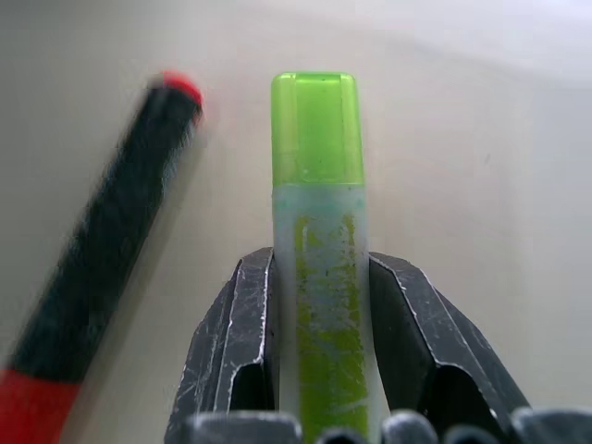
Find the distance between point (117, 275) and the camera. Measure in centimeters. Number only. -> 10.9
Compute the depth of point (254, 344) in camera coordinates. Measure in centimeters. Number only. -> 6.1
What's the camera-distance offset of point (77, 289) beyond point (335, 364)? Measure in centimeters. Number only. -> 2.0
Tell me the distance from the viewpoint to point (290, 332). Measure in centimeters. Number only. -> 8.4
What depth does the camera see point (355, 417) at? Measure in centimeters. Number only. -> 8.1
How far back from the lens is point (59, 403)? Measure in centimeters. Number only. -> 9.9
